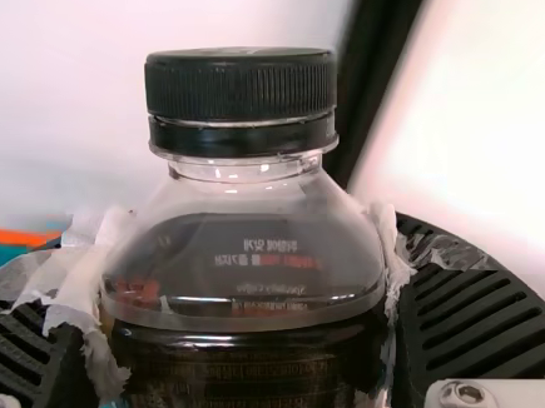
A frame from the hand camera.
depth check: the surface at (x=211, y=393) beyond the surface at (x=480, y=210)? no
depth check: the surface at (x=5, y=30) beyond the surface at (x=266, y=293)? yes
the depth at the surface at (x=313, y=338) in mm? A rough figure will do. Just the number. 85
What's the range from the camera to the surface at (x=158, y=378) in mm? A rough figure will do. Just the number. 87
